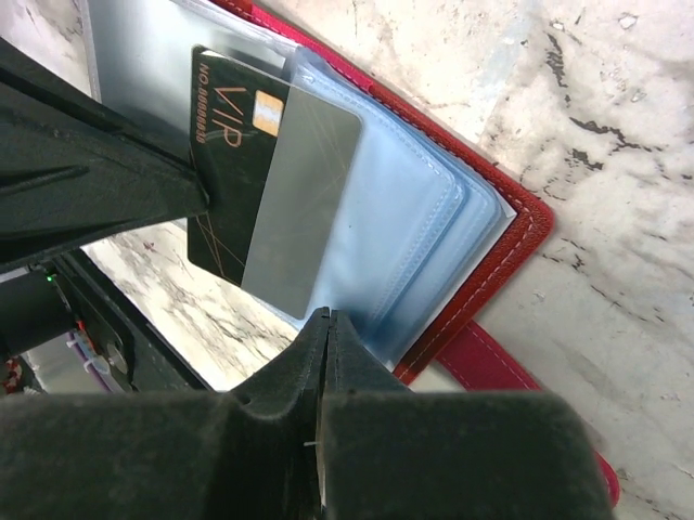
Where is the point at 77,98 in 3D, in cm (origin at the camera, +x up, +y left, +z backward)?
(5.0, 8.3, -12.7)

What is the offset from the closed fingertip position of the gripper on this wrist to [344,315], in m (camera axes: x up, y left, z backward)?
(0.003, -0.004, 0.014)

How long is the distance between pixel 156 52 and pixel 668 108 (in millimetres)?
148

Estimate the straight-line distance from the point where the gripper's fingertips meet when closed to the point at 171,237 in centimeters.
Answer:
12.2

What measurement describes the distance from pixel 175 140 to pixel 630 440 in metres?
0.171

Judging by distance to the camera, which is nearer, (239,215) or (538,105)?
(538,105)

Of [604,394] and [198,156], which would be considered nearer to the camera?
[604,394]

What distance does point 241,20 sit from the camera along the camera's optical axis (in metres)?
0.123

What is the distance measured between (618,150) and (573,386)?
6.2cm

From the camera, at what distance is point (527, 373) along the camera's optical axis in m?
0.120

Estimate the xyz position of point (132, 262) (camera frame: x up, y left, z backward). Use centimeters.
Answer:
(0.0, 14.2, -27.5)

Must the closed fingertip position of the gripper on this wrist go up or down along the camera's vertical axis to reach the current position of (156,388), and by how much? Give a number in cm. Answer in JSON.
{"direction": "down", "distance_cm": 8.4}

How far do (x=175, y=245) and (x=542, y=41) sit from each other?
196mm

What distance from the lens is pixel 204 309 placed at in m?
0.235

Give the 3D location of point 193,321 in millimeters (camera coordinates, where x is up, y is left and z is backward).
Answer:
(-35, 93, -252)

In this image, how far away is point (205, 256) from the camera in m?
0.167

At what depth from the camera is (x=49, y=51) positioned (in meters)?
0.229

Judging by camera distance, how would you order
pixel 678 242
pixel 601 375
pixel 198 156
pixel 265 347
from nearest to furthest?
pixel 678 242 < pixel 601 375 < pixel 198 156 < pixel 265 347

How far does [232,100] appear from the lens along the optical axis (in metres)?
0.121

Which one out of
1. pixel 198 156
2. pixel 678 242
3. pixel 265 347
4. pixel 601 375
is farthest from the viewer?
pixel 265 347

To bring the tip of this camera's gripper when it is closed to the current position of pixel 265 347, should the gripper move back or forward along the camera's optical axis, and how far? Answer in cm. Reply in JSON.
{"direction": "forward", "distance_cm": 6.0}

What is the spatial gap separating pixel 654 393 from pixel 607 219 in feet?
0.146

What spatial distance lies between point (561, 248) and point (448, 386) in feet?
0.196

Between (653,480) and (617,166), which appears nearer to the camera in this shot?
(617,166)

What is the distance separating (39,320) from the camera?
355 millimetres

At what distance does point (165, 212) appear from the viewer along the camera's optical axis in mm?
143

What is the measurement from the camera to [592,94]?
0.084 metres
